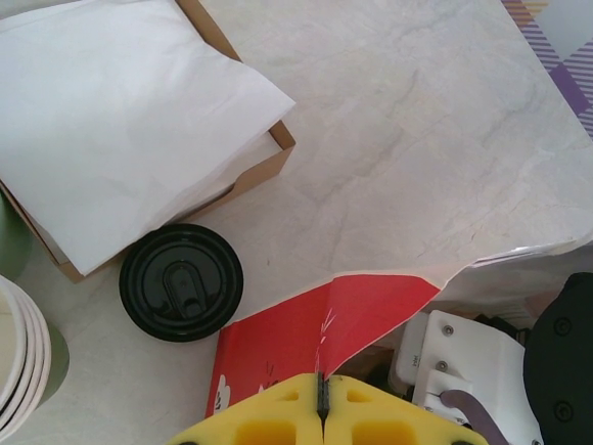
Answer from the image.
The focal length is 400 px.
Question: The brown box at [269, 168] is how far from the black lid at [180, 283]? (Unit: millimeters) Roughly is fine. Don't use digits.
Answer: one hundred twenty-eight millimetres

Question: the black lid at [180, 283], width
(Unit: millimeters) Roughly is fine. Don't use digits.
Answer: ninety-one millimetres

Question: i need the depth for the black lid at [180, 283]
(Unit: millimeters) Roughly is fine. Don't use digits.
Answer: three hundred eighteen millimetres

